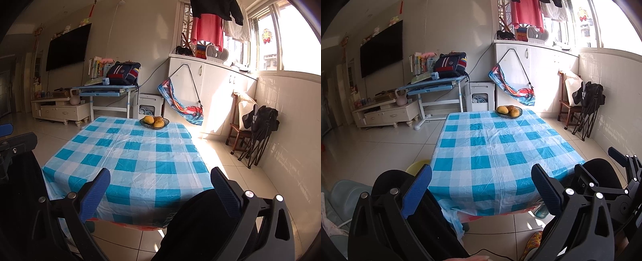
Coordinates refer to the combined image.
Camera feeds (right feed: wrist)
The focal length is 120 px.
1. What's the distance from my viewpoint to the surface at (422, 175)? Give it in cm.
approx. 9.3 centimetres
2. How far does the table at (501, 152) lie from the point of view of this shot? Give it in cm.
approx. 38.9 centimetres
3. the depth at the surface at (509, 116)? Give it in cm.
approx. 62.7 centimetres
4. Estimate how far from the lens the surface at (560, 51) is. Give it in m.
approx. 1.097 metres
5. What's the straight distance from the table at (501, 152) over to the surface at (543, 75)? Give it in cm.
approx. 136.9 centimetres
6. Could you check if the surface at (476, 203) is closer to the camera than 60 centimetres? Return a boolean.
true
